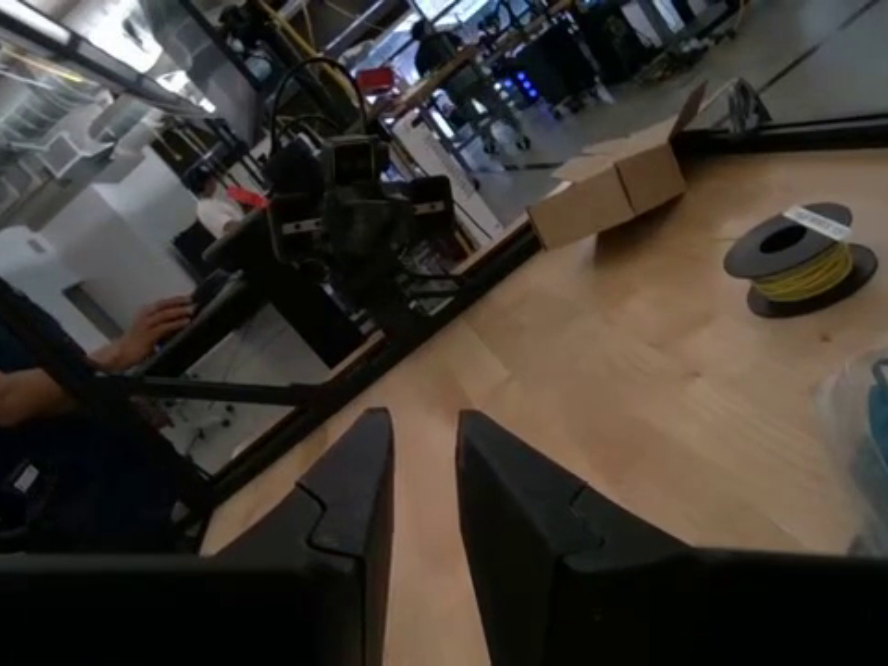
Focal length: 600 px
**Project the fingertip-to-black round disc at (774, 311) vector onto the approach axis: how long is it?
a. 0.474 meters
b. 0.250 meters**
b.

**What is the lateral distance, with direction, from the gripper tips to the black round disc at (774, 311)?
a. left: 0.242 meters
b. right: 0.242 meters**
b.

